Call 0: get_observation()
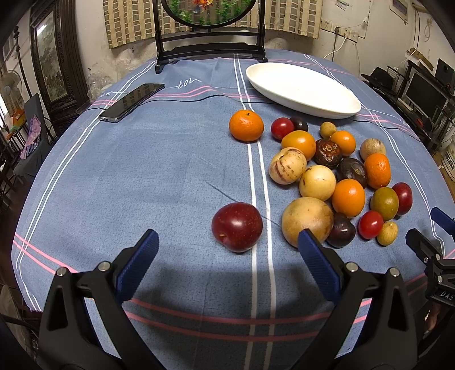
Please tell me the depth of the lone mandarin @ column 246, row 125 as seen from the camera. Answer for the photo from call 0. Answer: 20 centimetres
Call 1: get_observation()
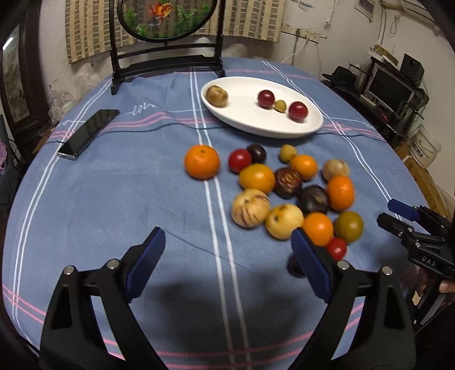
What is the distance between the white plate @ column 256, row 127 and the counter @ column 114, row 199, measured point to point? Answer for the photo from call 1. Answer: 22 centimetres
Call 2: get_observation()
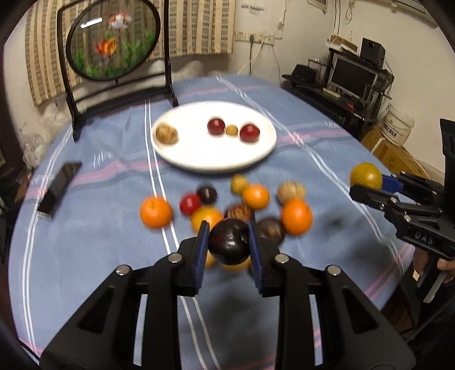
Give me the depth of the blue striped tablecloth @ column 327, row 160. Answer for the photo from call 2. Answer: 33 centimetres
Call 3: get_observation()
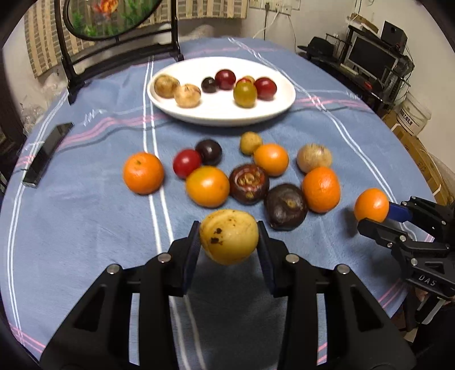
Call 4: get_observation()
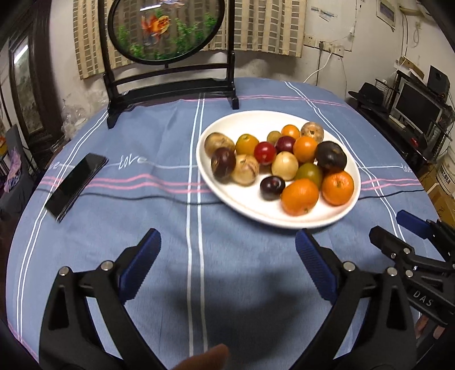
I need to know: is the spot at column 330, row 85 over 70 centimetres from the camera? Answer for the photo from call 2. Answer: Yes
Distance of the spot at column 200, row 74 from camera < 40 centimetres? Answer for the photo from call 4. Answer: No
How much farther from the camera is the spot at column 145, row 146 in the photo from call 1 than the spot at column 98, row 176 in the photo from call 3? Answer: 7 centimetres
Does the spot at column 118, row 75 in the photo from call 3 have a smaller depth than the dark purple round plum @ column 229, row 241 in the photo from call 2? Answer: No
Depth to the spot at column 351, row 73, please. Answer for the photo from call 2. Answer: 97 centimetres
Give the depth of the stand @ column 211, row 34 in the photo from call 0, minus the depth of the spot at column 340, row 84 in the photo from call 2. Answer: -70 centimetres
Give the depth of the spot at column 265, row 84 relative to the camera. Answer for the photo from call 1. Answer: 40 centimetres
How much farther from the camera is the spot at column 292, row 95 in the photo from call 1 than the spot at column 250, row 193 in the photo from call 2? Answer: 15 centimetres
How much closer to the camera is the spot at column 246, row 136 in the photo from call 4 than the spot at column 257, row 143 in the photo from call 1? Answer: 4 centimetres
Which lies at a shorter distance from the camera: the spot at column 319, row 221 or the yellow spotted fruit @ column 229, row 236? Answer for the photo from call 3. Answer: The yellow spotted fruit @ column 229, row 236
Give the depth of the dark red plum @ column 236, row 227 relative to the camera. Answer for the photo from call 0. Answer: 12 centimetres
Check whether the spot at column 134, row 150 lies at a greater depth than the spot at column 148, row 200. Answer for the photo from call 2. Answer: Yes
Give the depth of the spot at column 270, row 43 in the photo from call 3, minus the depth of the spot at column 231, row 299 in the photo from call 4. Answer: 40 centimetres
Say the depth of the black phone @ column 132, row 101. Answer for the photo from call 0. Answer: 30 centimetres
